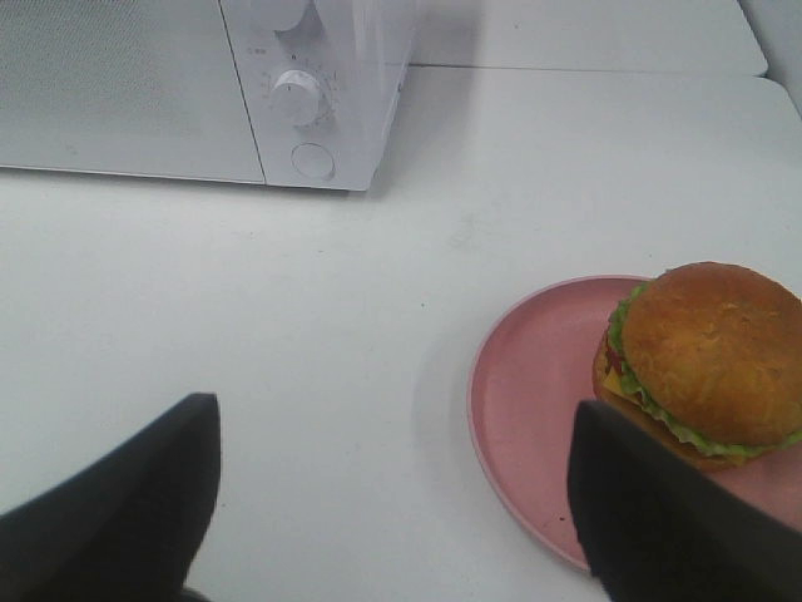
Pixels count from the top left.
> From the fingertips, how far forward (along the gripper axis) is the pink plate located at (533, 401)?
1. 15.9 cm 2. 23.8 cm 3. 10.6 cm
2. 23.8 cm
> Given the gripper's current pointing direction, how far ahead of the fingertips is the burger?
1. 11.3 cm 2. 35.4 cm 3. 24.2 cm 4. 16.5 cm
4. 16.5 cm
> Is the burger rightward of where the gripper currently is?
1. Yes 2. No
1. Yes
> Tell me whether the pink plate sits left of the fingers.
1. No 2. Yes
1. No
